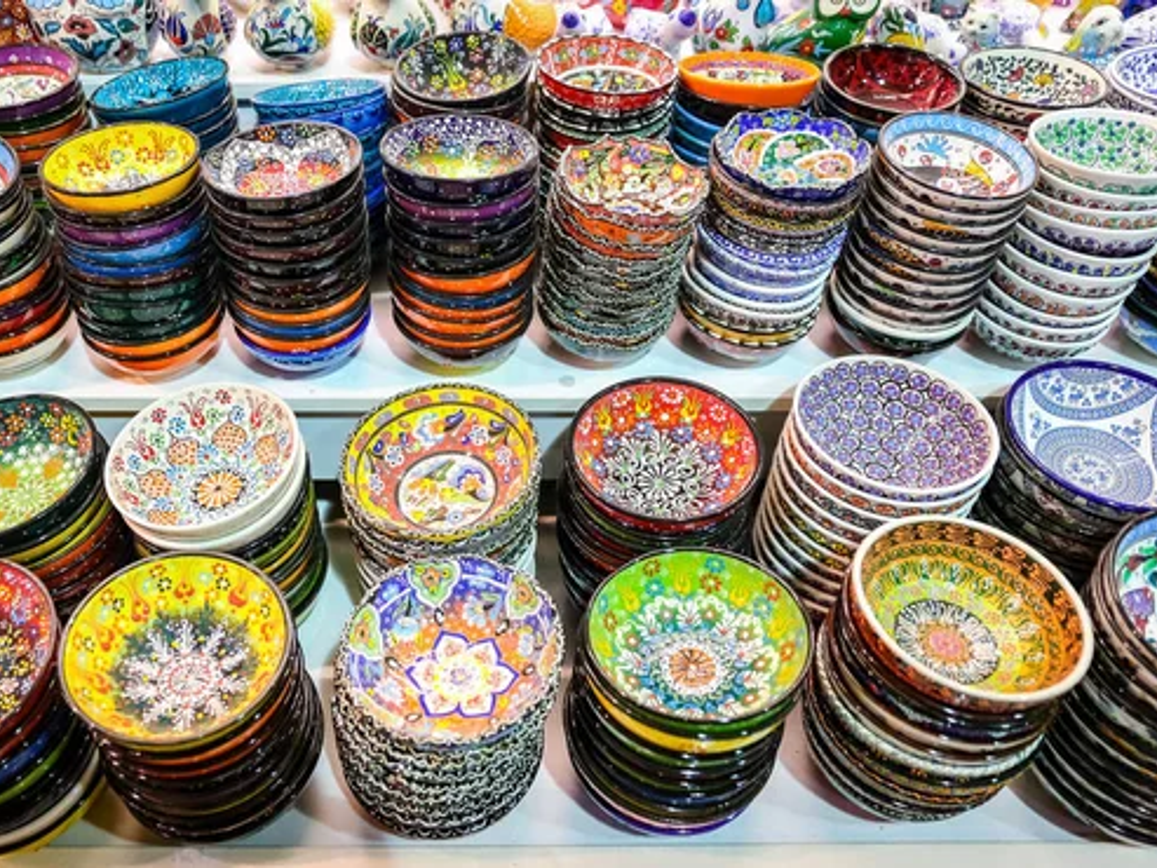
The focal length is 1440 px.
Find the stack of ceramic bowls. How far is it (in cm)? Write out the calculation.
Position in the image: (942, 667)
Edge pixels: (860, 808), (1015, 540)
Size in pixels = √((1015 − 860)² + (808 − 540)²) = 310 px
Physical size ≈ 20.5 cm
Depth = focal length × physical size / size in pixels = 1440 × 20.5 / 310 = 95.2 cm
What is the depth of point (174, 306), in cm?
106.2
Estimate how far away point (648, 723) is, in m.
0.90
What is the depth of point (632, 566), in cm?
99.3
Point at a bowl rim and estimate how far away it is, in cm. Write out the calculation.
Position in the image: (944, 679)
Edge pixels: (853, 557), (1087, 667)
Size in pixels = √((1087 − 853)² + (667 − 557)²) = 259 px
Physical size ≈ 16.2 cm
Depth = focal length × physical size / size in pixels = 1440 × 16.2 / 259 = 90.1 cm
